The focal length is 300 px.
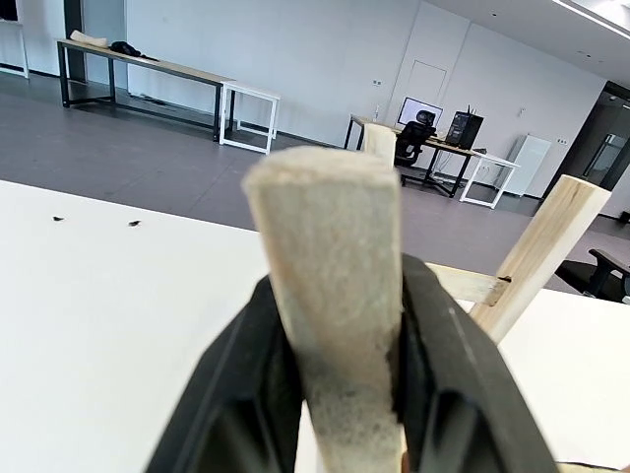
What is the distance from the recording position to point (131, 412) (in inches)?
8.85

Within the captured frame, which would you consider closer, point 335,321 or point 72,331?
point 335,321

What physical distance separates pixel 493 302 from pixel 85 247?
0.45 m

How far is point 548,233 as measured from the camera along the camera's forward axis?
0.730 ft

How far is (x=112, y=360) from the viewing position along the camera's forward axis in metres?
0.26

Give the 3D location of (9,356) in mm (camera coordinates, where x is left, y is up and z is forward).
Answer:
(250, -83, 234)

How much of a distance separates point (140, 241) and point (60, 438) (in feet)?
0.82

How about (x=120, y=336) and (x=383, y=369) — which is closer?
(x=383, y=369)

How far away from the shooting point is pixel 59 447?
0.638 ft

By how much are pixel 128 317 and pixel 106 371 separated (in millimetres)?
62

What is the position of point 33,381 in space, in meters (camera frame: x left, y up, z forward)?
(0.220, -0.099, 0.224)

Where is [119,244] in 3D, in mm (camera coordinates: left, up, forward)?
(261, 9, 384)

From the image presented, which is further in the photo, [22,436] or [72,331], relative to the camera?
[72,331]

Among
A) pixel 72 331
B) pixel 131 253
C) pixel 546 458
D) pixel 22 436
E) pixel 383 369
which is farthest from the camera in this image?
pixel 131 253

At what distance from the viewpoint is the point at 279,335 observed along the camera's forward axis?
0.06 metres

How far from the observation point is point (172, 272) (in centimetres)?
36.7

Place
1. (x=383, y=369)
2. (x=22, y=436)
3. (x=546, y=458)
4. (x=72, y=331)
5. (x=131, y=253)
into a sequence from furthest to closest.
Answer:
(x=131, y=253) → (x=72, y=331) → (x=22, y=436) → (x=383, y=369) → (x=546, y=458)

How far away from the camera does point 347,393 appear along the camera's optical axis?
2.72 inches

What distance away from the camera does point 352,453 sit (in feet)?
0.26

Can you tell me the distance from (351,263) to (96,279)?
37.1cm

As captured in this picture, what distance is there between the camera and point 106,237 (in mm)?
388

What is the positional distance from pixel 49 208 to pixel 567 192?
1.897 ft
